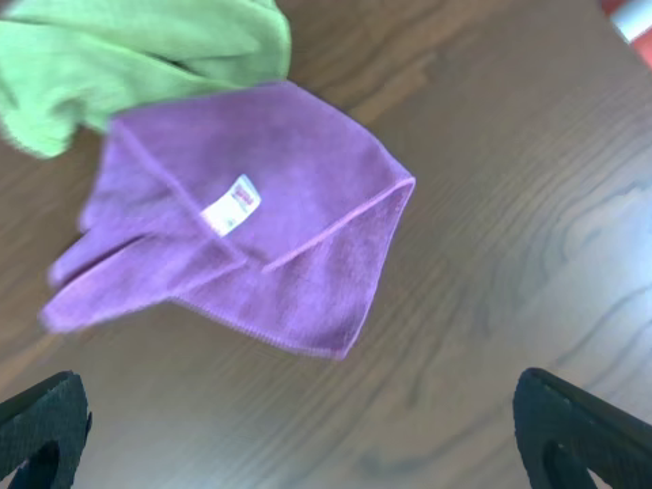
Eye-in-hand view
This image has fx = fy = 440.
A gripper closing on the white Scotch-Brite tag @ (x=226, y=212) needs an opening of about 21 mm.
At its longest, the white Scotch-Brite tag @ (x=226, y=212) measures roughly 36 mm.
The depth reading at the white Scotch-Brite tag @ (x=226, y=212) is 280 mm.
